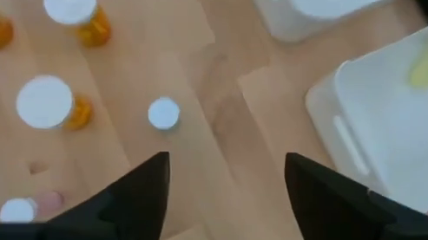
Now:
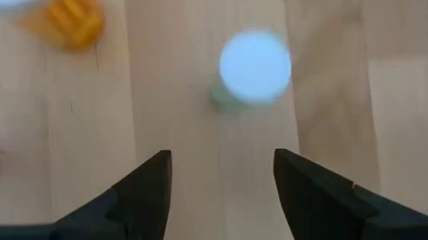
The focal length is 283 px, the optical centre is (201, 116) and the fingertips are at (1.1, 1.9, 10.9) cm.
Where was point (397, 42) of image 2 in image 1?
[248, 62]
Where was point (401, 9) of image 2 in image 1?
[245, 45]
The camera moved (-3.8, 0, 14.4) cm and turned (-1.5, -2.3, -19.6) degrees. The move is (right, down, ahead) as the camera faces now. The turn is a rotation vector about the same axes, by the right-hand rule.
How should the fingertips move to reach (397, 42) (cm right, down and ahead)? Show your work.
Match in image 1: (248, 62)
Lens distortion: small
With the camera's turn undone = (248, 62) rotated by (1.5, 2.3, 19.6) degrees = (277, 75)
Parallax in x = 277 − 397 = -120 px
Pixels from centre = 277 − 201 = 76 px
Depth = (focal length × move right − pixels from centre × move ahead) ÷ parallax = (283 × (-3.8) − 76 × 14.4) ÷ (-120) = (-1075.4 − 1094.4) ÷ (-120) = -2169.8 ÷ (-120) = 18.1 cm
Right of the camera ≈ 12.7 cm
Down from the camera ≈ -4.8 cm
Offset = (right, down, depth) − fingertips = (12.7, -4.8, 18.1) − (1.1, 1.9, 10.9) = (11.6, -6.7, 7.2) cm
Is that point where the fingertips would close? no
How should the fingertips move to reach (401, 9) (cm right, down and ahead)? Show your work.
Match in image 1: (245, 45)
Lens distortion: small
With the camera's turn undone = (245, 45) rotated by (1.5, 2.3, 19.6) degrees = (280, 58)
Parallax in x = 280 − 401 = -121 px
Pixels from centre = 280 − 201 = 79 px
Depth = (focal length × move right − pixels from centre × move ahead) ÷ parallax = (283 × (-3.8) − 79 × 14.4) ÷ (-121) = (-1075.4 − 1137.6) ÷ (-121) = -2213 ÷ (-121) = 18.3 cm
Right of the camera ≈ 13.1 cm
Down from the camera ≈ -7.0 cm
Offset = (right, down, depth) − fingertips = (13.1, -7.0, 18.3) − (1.1, 1.9, 10.9) = (12.0, -8.9, 7.4) cm
Is that point where the fingertips would close? no
